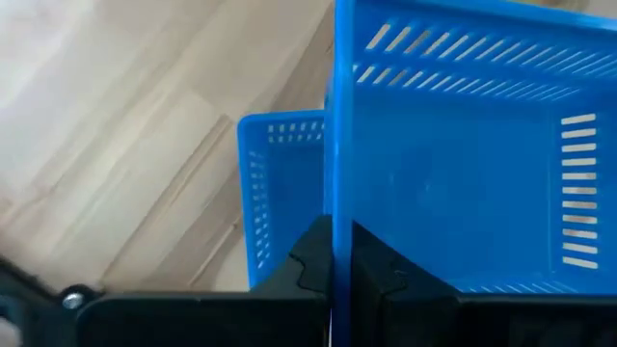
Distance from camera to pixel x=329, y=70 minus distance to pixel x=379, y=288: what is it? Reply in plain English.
About 196 mm further away.
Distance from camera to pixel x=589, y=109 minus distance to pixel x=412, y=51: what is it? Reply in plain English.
About 45 mm further away.
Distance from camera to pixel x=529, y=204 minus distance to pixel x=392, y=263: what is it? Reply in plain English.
About 107 mm further away.
